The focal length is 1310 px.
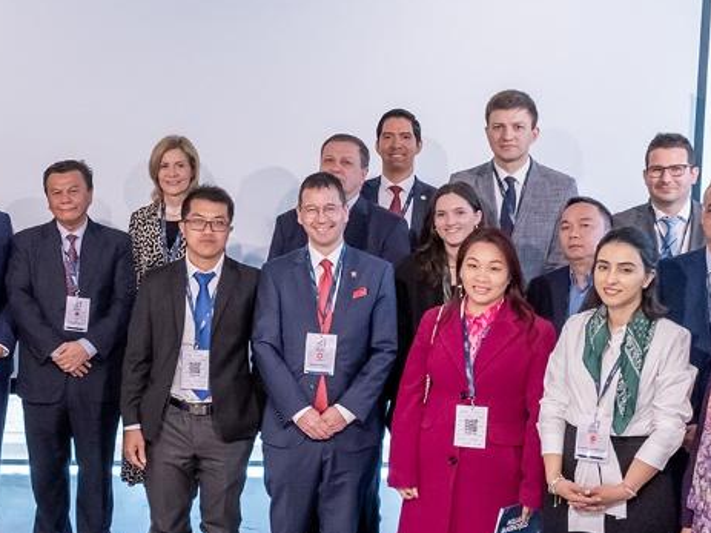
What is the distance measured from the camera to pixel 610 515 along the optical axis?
3790 mm

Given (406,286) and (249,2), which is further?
(249,2)

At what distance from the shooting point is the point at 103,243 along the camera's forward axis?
4.99 metres

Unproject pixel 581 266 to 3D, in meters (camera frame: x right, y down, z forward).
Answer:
(0.74, 0.01, 4.70)

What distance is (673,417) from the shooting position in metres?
3.72

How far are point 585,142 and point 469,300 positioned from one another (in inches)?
116

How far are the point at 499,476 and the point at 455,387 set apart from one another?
0.96 ft

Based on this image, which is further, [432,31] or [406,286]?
[432,31]

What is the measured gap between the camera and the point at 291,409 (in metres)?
4.30

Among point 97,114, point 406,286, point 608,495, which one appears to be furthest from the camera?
point 97,114

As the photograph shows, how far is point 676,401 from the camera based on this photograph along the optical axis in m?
3.73

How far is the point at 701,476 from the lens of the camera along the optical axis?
369cm

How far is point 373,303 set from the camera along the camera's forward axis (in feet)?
14.3

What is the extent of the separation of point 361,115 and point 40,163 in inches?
63.0

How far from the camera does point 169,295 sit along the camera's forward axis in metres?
4.43

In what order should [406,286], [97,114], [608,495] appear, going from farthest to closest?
[97,114]
[406,286]
[608,495]

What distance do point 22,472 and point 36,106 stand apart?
197cm

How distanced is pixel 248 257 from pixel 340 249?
2.32 metres

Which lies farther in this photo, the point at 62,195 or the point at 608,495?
the point at 62,195

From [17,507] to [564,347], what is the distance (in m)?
3.29

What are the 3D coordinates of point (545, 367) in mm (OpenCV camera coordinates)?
(532, 298, 3968)

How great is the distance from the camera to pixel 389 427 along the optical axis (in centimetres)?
452

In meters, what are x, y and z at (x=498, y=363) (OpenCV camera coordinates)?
(0.40, 0.29, 3.98)
